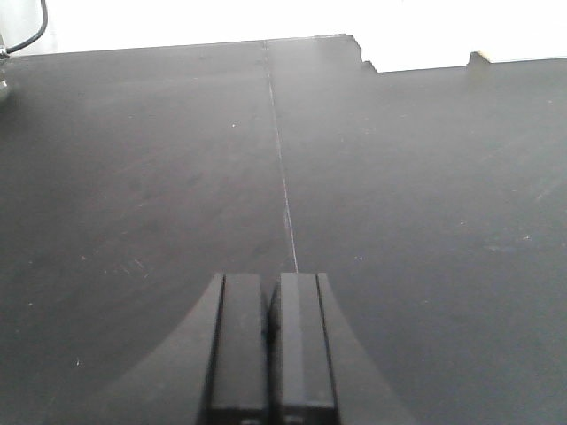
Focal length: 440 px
How much farther than pixel 543,249 is pixel 278,78 from the camera in cm? Digits only.
31.2
How much farther than pixel 274,348 is pixel 412,359 from the camera in cm? Digits only.
16.4
How far does pixel 359,178 lie from the point of view of this shot in cm? Digits only.
40.3
